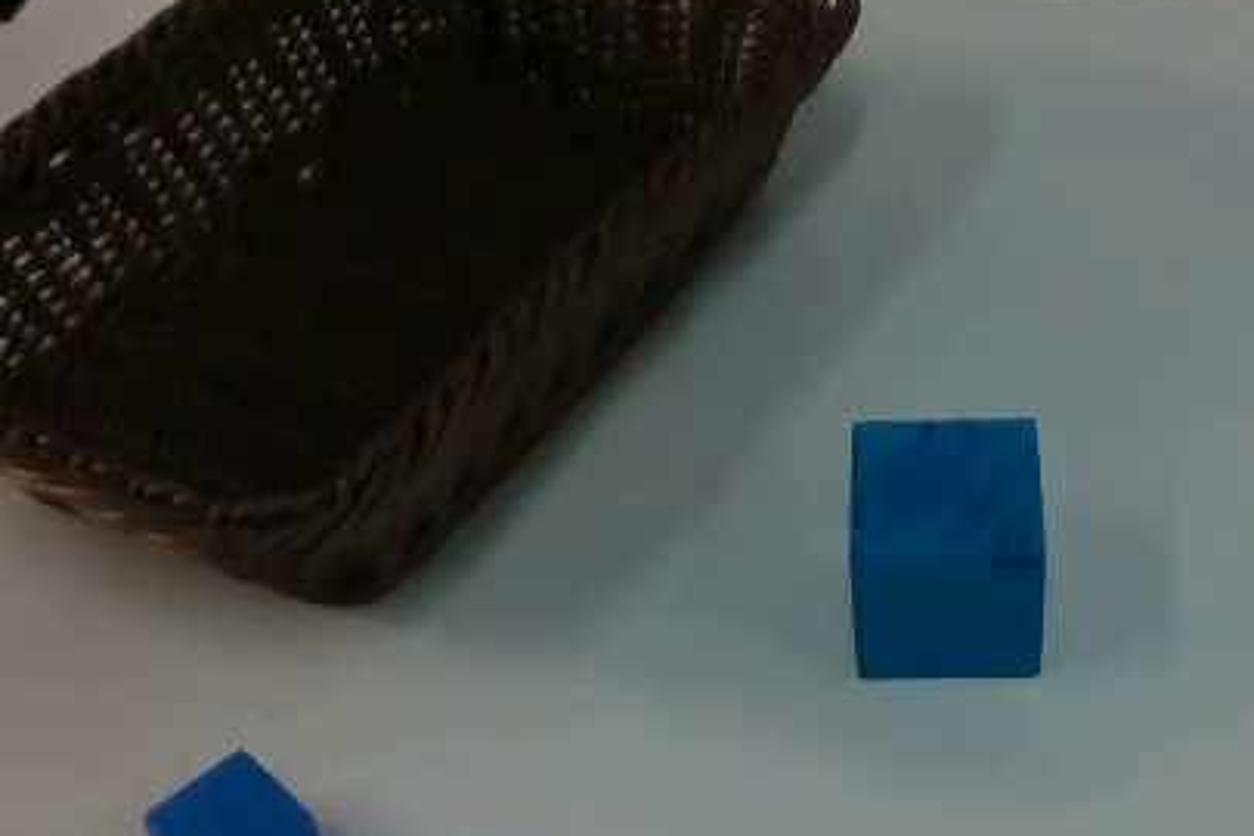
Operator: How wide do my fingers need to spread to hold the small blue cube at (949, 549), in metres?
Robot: 0.048
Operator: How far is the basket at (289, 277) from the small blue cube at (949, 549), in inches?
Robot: 10.5
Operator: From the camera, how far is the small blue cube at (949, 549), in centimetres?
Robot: 46.8
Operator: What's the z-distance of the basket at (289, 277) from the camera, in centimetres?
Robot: 61.0
